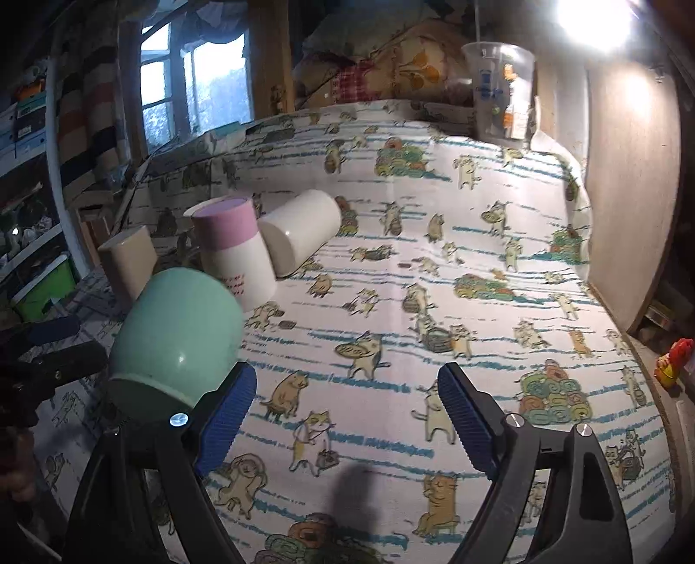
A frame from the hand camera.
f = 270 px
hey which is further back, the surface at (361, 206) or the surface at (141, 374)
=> The surface at (361, 206)
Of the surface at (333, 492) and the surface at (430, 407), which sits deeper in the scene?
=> The surface at (430, 407)
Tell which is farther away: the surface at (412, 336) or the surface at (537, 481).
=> The surface at (412, 336)
